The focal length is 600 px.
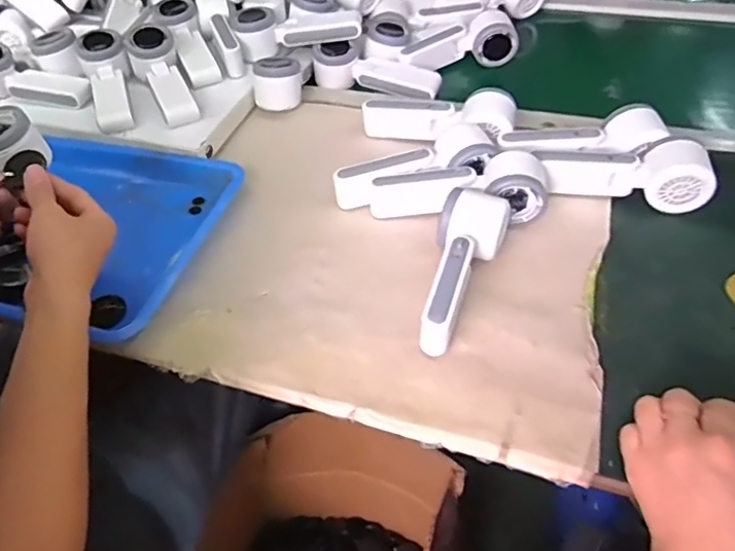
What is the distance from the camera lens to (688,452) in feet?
1.297

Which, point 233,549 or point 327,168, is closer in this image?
point 327,168

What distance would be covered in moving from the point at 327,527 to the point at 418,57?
0.734m

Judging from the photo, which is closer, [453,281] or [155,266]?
[453,281]

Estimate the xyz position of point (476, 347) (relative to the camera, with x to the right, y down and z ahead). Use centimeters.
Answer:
(8.7, 5.9, 50.0)

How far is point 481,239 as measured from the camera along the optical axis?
1.792ft

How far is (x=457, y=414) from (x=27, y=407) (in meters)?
0.295

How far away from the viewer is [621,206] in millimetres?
619

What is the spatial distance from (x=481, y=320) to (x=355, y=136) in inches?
11.82

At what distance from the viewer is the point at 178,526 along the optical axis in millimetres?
579

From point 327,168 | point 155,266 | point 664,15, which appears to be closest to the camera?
point 155,266

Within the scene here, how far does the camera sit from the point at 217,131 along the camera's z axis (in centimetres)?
68.1

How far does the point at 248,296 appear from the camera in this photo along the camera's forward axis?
544mm

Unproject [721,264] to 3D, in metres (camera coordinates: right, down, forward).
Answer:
(0.318, -0.010, 0.571)

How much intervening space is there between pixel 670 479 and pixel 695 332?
6.40 inches

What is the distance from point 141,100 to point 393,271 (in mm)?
387

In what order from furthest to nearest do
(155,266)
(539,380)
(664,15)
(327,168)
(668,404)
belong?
(664,15), (327,168), (155,266), (539,380), (668,404)

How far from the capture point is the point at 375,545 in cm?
95.8

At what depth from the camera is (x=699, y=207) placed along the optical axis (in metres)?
0.589

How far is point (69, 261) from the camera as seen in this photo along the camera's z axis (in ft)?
1.415

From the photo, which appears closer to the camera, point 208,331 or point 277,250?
point 208,331

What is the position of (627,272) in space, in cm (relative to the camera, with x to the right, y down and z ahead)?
(23.2, -0.3, 56.1)

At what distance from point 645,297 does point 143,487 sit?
49.7 cm
